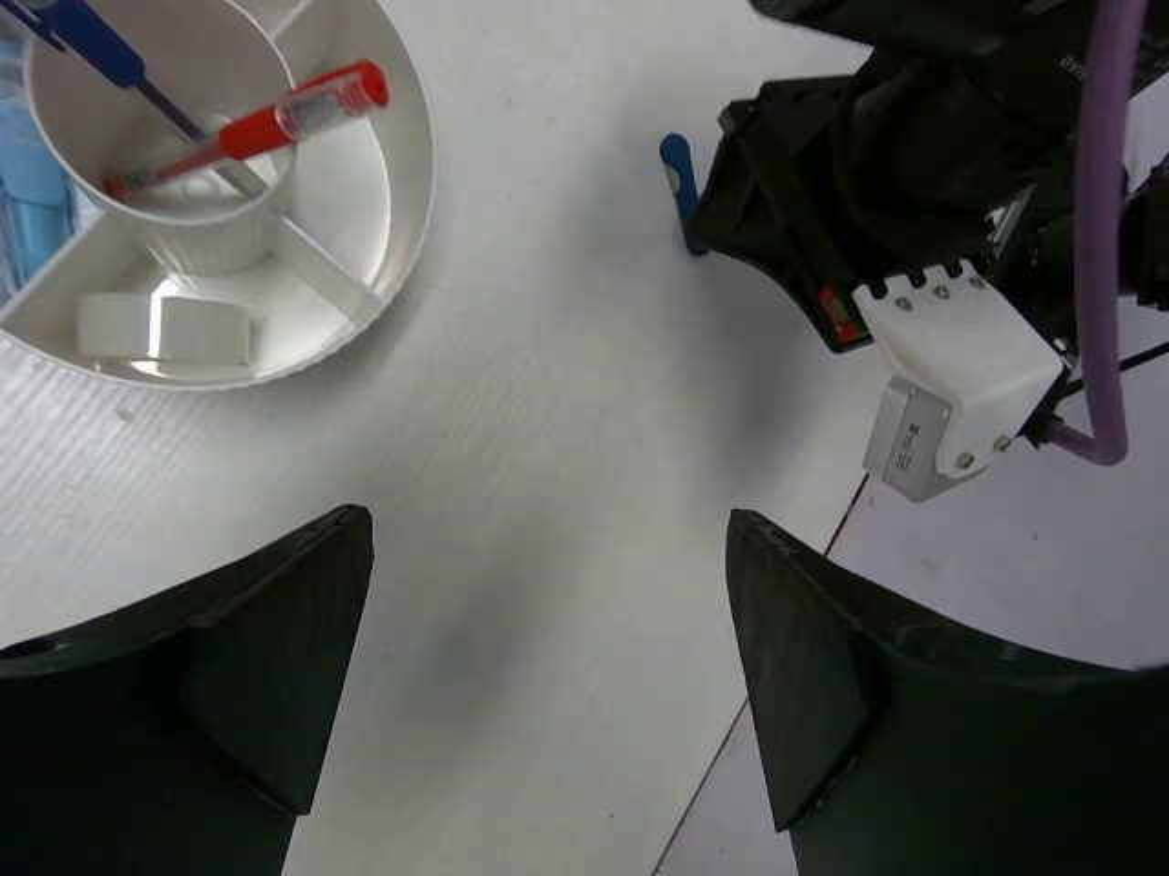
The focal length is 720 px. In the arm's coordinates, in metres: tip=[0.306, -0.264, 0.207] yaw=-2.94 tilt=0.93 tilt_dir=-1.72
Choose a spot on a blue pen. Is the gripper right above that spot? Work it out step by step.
Blue pen: pixel (106, 46)
Spot straight below the gripper: (385, 467)
Error right in the image ≈ -0.087 m
Error up in the image ≈ 0.112 m
Image right, in the arm's axes = (cos(yaw), sin(yaw)) = (cos(-2.94), sin(-2.94)) = (-0.980, -0.200)
Image up, in the arm's axes = (-sin(yaw), cos(yaw)) = (0.200, -0.980)
Move = error right · image right + error up · image up = -0.087 · (-0.980, -0.200) + 0.112 · (0.200, -0.980) = (0.108, -0.092) m
New position = tip + move = (0.306, -0.264) + (0.108, -0.092) = (0.414, -0.356) m
Distance to move = √(0.108² + (-0.092)²) = 0.142 m
Lined up (within 0.02 m)? 0.142 ≥ 0.02, so no
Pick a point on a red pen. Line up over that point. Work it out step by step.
Red pen: pixel (342, 95)
Spot straight below the gripper: (385, 467)
Error right in the image ≈ -0.036 m
Error up in the image ≈ 0.096 m
Image right, in the arm's axes = (cos(yaw), sin(yaw)) = (cos(-2.94), sin(-2.94)) = (-0.980, -0.200)
Image up, in the arm's axes = (-sin(yaw), cos(yaw)) = (0.200, -0.980)
Move = error right · image right + error up · image up = -0.036 · (-0.980, -0.200) + 0.096 · (0.200, -0.980) = (0.054, -0.087) m
New position = tip + move = (0.306, -0.264) + (0.054, -0.087) = (0.360, -0.351) m
Distance to move = √(0.054² + (-0.087)²) = 0.102 m
Lined up to begin with (within 0.02 m)? 0.102 ≥ 0.02, so no
